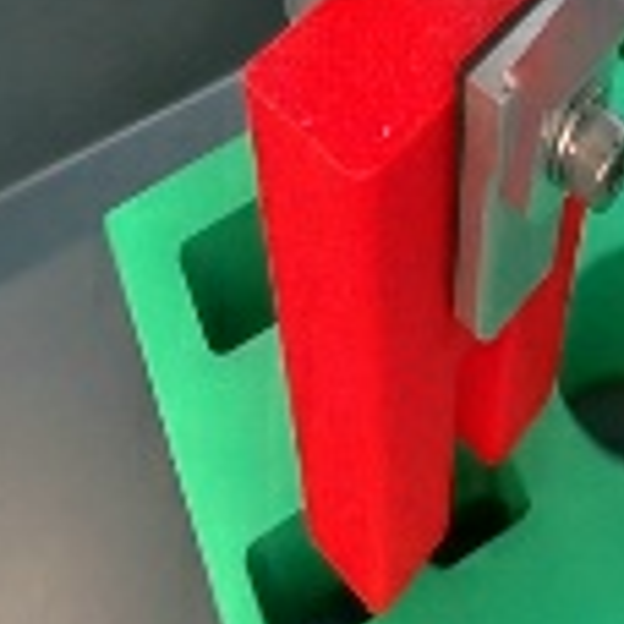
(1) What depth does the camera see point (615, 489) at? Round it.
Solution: Approximately 8 inches.
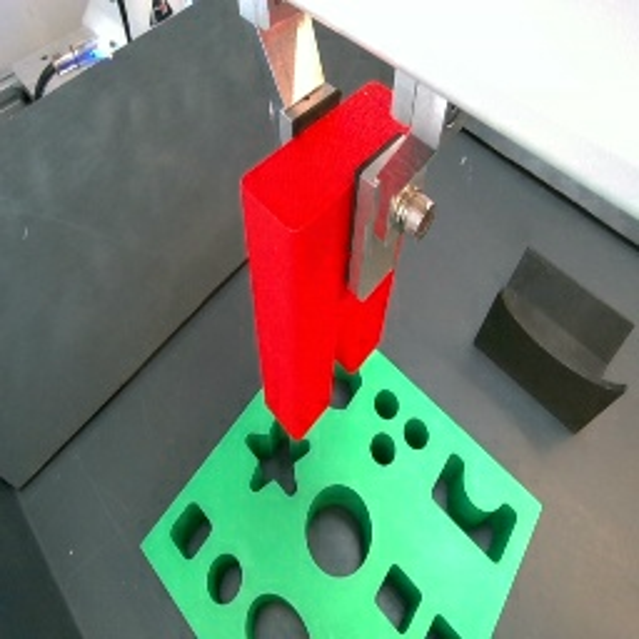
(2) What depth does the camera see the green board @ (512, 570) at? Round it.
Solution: Approximately 12 inches.
